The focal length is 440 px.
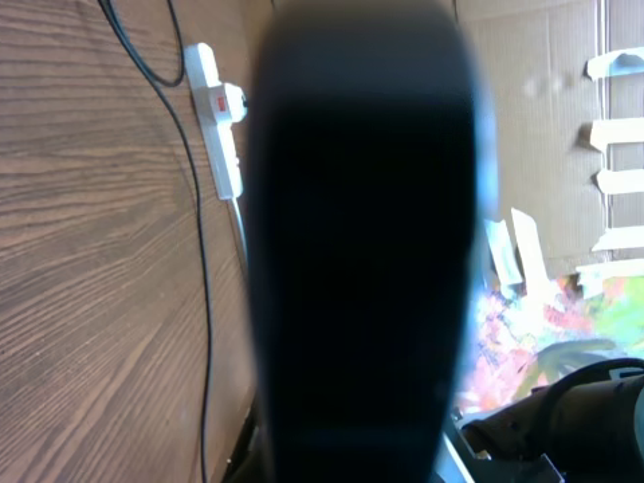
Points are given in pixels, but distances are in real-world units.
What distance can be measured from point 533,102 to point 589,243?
0.373 metres

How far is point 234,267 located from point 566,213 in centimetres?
80.9

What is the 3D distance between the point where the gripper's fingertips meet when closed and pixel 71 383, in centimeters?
26.6

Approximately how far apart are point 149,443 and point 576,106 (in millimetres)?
1090

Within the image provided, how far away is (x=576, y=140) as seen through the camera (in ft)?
3.124

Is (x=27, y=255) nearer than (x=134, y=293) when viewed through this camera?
Yes

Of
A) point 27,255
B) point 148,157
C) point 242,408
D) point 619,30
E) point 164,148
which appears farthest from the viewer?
point 619,30

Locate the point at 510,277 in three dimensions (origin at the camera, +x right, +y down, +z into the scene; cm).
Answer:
(47.4, 8.9, 107.0)

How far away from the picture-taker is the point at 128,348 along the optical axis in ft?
1.176

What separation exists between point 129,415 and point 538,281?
115.0 cm

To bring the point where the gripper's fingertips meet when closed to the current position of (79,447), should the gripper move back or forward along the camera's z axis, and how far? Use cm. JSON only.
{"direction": "back", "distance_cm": 3.2}

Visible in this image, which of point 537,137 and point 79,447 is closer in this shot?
point 79,447

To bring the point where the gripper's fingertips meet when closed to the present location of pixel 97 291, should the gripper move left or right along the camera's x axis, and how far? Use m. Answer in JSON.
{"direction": "left", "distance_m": 0.171}

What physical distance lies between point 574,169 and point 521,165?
12.4cm

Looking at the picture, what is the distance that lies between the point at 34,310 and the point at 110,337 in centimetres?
7.5

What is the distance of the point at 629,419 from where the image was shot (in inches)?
6.84

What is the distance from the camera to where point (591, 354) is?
1.105 metres

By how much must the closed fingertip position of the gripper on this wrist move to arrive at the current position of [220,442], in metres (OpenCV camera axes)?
(-0.119, 0.194, 0.404)

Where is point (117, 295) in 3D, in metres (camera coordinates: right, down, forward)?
(-0.163, 0.043, 0.356)

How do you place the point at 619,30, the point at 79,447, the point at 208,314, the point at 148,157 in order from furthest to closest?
the point at 619,30 → the point at 208,314 → the point at 148,157 → the point at 79,447

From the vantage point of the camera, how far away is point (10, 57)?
28.5 centimetres

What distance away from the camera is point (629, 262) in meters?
1.025

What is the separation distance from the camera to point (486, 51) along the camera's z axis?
0.914 metres

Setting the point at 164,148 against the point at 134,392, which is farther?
the point at 164,148

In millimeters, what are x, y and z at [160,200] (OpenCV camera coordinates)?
(-163, -41, 450)

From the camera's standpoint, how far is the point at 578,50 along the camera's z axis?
2.936ft

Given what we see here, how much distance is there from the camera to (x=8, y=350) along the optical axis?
9.83 inches
